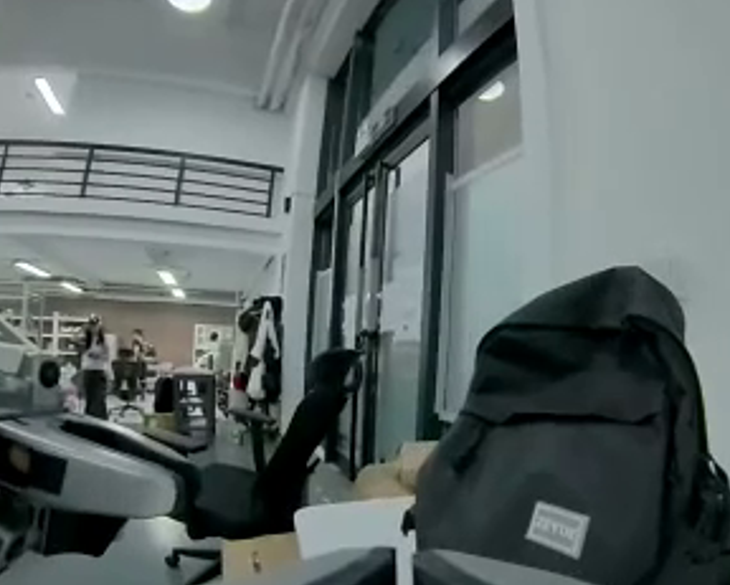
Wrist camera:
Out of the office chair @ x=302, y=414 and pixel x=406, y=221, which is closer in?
The office chair @ x=302, y=414.

